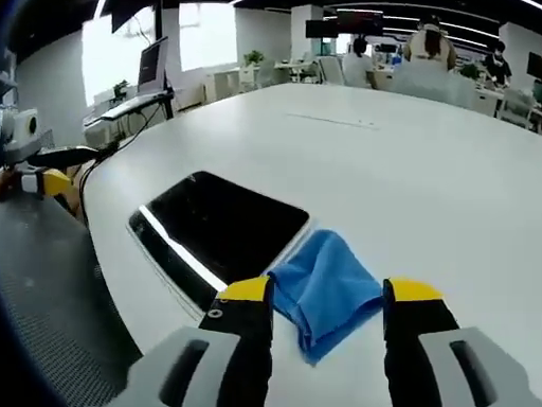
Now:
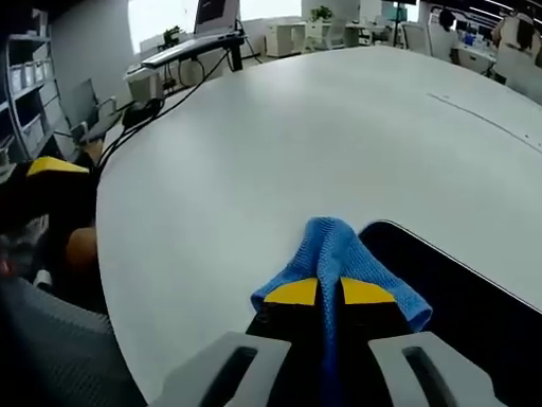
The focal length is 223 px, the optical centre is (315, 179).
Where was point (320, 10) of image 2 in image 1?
[251, 54]
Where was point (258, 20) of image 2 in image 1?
[198, 69]
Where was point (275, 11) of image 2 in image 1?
[214, 58]
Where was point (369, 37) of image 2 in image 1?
[297, 75]
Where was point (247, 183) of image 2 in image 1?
[157, 170]
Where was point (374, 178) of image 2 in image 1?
[209, 159]
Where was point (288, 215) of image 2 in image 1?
[169, 176]
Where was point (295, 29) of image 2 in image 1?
[231, 75]
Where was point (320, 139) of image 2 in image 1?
[194, 149]
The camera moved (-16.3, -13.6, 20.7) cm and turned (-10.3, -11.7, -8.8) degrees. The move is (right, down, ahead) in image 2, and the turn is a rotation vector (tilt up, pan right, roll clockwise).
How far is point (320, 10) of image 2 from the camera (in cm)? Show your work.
Match in image 1: (251, 54)
Lens distortion: too large to triangulate
Estimated depth ≈ 347.9 cm
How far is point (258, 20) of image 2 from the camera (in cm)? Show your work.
Match in image 1: (198, 69)
Lens distortion: too large to triangulate
Estimated depth ≈ 382.0 cm
